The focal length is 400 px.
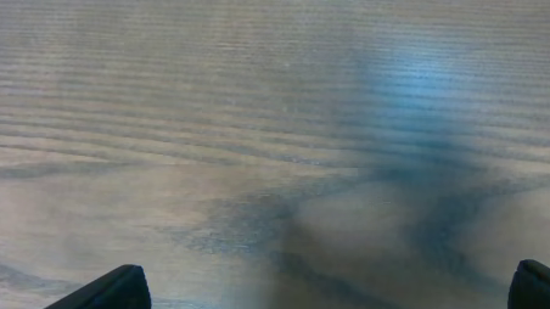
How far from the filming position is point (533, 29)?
8.83 inches

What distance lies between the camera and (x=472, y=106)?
0.692ft

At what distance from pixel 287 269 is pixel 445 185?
9.1cm

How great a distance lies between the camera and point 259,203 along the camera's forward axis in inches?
8.21

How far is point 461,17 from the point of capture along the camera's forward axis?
0.771 feet

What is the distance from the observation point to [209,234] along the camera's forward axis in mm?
206

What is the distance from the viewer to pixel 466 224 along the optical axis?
187mm

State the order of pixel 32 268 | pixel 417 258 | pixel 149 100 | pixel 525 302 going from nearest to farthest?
pixel 525 302 → pixel 417 258 → pixel 32 268 → pixel 149 100

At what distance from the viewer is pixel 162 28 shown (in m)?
0.265

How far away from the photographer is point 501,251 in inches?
7.09

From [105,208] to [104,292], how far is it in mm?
145

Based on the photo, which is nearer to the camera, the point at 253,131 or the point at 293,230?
the point at 293,230

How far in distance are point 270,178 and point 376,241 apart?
64mm

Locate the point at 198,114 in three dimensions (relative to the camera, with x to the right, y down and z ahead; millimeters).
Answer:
(-43, -23, 235)

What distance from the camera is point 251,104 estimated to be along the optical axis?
0.232 meters

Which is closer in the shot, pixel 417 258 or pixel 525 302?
pixel 525 302

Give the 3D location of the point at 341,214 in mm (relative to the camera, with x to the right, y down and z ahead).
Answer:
(34, 31, 199)

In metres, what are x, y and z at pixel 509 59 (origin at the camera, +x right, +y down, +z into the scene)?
(0.140, -0.057, 0.219)

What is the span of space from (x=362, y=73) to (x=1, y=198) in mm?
212

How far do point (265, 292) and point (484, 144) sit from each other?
13.7 cm

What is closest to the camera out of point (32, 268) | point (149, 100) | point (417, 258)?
point (417, 258)

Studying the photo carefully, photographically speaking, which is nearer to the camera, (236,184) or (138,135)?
(236,184)

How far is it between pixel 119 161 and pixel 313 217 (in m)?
0.113
